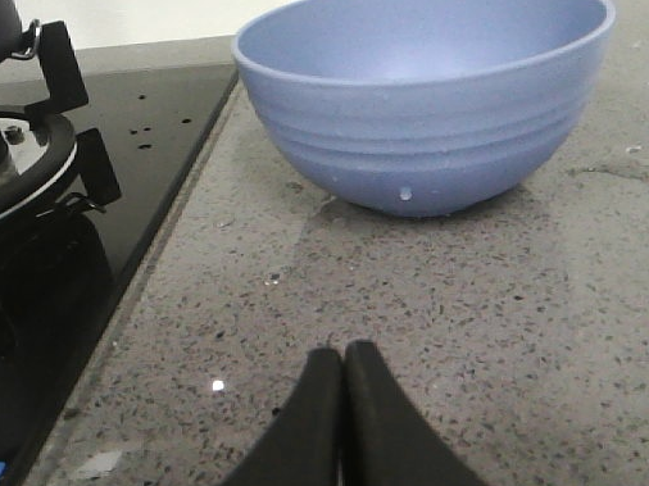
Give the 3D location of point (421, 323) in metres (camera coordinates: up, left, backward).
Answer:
(-0.027, -0.032, -0.208)

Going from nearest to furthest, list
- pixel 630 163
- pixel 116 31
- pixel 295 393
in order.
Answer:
1. pixel 295 393
2. pixel 630 163
3. pixel 116 31

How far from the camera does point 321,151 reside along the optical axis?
22.2 cm

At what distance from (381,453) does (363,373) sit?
2.2 centimetres

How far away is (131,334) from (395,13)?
19.9 centimetres

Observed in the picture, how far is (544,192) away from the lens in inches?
10.47

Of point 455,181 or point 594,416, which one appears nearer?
point 594,416

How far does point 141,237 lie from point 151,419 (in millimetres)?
98

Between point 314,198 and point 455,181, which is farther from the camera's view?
point 314,198

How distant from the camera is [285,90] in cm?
21.1

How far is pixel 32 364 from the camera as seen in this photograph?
207mm

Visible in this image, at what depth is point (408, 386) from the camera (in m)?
0.186

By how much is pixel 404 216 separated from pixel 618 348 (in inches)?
3.73

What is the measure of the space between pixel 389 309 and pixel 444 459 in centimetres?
13.9

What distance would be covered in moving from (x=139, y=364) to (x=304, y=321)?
0.181ft

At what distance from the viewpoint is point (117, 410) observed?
193 millimetres

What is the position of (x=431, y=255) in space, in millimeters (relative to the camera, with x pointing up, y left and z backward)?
(-5, -41, -238)

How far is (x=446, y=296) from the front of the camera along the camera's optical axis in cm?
21.7

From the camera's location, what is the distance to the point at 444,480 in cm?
7.2

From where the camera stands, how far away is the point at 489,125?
19.9 cm

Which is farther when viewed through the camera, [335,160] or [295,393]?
[335,160]

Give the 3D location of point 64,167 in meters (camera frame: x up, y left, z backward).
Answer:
(0.039, 0.132, -0.325)

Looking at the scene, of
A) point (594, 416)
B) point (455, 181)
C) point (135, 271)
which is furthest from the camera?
point (135, 271)
